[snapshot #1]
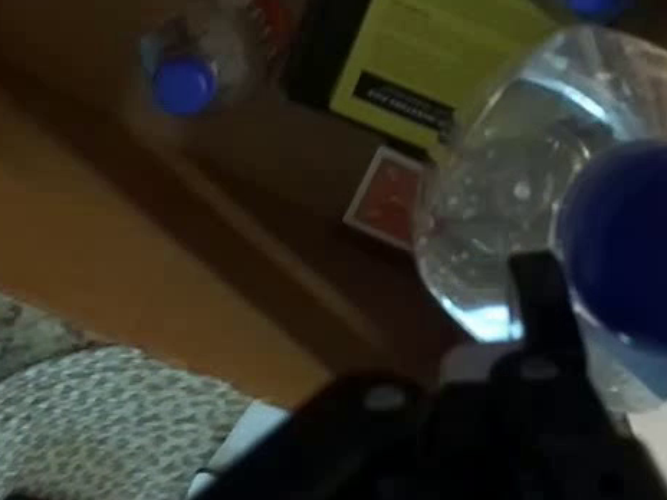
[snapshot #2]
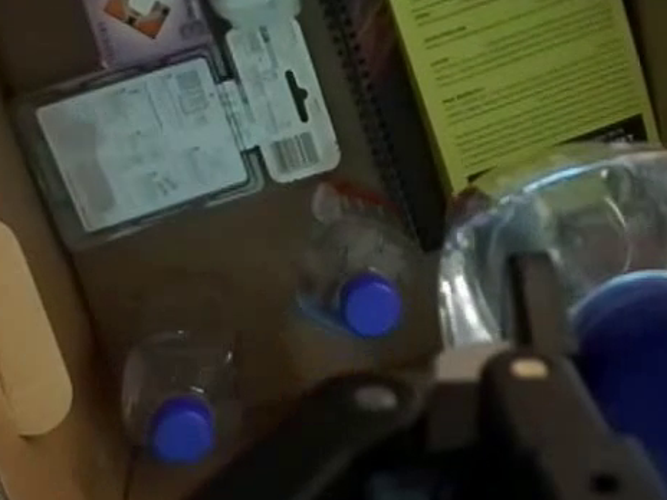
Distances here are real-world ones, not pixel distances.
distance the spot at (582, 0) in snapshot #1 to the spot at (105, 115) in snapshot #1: 398mm
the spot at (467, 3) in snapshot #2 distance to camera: 631mm
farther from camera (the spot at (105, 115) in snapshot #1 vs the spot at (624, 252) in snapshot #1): the spot at (105, 115) in snapshot #1
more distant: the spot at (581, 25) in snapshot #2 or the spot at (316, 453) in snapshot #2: the spot at (581, 25) in snapshot #2
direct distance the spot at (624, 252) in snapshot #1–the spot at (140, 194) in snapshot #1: 575mm
